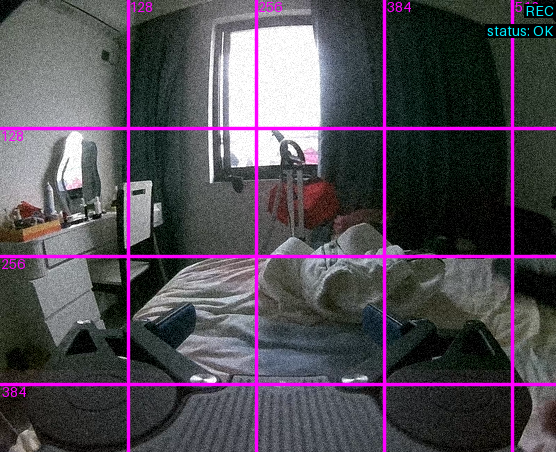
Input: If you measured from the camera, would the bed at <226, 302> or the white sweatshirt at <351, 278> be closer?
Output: The white sweatshirt.
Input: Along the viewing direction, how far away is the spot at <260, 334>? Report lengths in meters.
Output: About 0.46 m.
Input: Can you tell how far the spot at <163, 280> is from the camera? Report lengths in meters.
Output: About 1.81 m.
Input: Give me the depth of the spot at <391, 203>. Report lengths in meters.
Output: About 1.66 m.
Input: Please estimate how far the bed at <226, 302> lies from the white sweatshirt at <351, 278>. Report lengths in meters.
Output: About 0.28 m.
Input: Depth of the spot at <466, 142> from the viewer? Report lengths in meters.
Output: About 1.49 m.
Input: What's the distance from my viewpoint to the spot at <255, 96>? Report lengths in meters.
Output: About 1.83 m.
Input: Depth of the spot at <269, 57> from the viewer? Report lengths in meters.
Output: About 1.70 m.
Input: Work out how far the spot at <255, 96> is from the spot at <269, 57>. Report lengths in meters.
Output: About 0.37 m.
